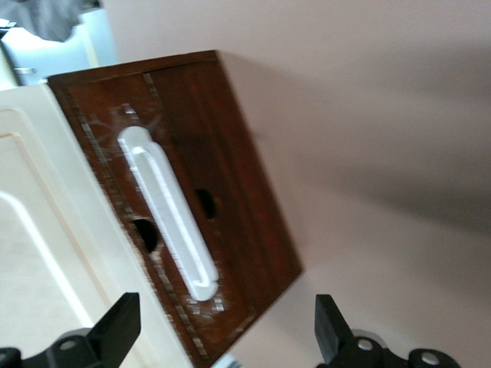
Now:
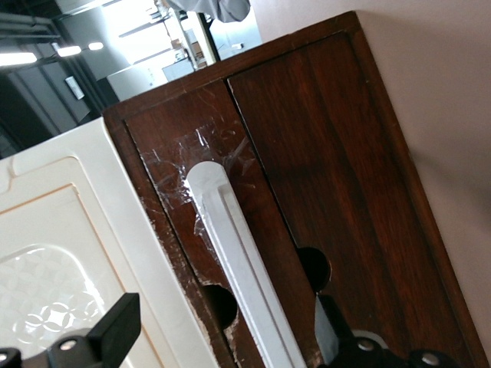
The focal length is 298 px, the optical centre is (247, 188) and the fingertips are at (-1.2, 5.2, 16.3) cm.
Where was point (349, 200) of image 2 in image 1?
[224, 159]
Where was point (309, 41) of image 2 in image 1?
[195, 61]
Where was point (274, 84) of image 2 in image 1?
[176, 83]
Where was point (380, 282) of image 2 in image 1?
[245, 210]
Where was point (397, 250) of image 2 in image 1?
[252, 190]
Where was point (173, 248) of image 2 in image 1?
[112, 190]
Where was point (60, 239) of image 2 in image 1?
[4, 185]
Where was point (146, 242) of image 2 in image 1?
[86, 186]
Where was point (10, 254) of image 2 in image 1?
out of view
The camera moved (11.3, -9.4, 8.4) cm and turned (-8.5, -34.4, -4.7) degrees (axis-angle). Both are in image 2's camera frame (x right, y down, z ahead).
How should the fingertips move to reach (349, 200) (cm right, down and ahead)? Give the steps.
Same point in image 1: (224, 159)
Lens distortion: small
Corrected for the turn = (224, 159) rotated by (8.5, 34.4, 4.7) degrees = (427, 110)
Parallax in y = 110 - 200 = -90 px
Pixels from centre = 110 - 188 = -78 px
Depth = (focal length * move down - pixels from centre * move ahead) / parallax = (298 * (-9.4) - (-78) * 8.4) / (-90) = (-2801.2 - (-655.2)) / (-90) = -2146 / (-90) = 23.8 cm
Right of the camera = (x - centre x) * depth / focal length = (349 - 247) * 23.8 / 298 = 8.1 cm
Down from the camera = (y - centre y) * depth / focal length = (200 - 188) * 23.8 / 298 = 1.0 cm
Offset = (right, down, depth) - fingertips = (8.1, 1.0, 23.8) - (-1.2, 5.2, 16.3) = (9.3, -4.2, 7.5) cm
Is that point where the fingertips would close? no
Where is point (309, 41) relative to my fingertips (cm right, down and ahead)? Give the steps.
Same point in image 1: (195, 61)
Lens distortion: small
Corrected for the turn = (195, 61) rotated by (8.5, 34.4, 4.7) degrees = (402, -9)
Parallax in x = 402 - 309 = 93 px
Pixels from centre = 402 - 247 = 155 px
Depth = (focal length * move right - pixels from centre * move ahead) / parallax = (298 * 11.3 - 155 * 8.4) / 93 = (3367.4 - 1302) / 93 = 2065.4 / 93 = 22.2 cm
Right of the camera = (x - centre x) * depth / focal length = (309 - 247) * 22.2 / 298 = 4.6 cm
Down from the camera = (y - centre y) * depth / focal length = (41 - 188) * 22.2 / 298 = -11.0 cm
Offset = (right, down, depth) - fingertips = (4.6, -11.0, 22.2) - (-1.2, 5.2, 16.3) = (5.8, -16.2, 5.9) cm
Is that point where the fingertips would close? no
